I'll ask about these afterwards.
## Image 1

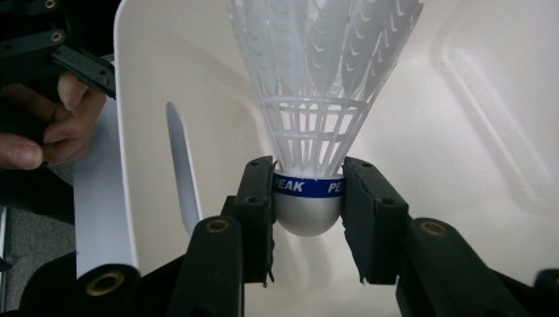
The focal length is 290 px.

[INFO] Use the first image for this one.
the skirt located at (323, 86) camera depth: 70 mm
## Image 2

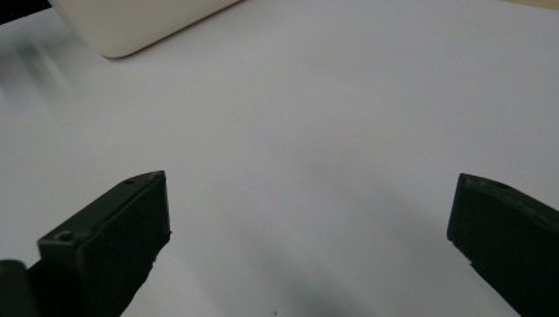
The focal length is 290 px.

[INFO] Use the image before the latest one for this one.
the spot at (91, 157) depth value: 291 mm
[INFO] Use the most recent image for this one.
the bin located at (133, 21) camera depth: 309 mm
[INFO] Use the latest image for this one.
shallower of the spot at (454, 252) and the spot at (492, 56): the spot at (454, 252)
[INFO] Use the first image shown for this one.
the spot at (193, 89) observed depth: 195 mm
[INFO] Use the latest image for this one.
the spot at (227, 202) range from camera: 185 mm
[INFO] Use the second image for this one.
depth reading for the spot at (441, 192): 167 mm
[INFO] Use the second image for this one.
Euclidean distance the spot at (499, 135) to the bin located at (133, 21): 352 mm
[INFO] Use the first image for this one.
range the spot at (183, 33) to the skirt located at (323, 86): 141 mm
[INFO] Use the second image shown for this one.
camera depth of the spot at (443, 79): 231 mm
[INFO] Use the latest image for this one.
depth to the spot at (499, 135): 187 mm
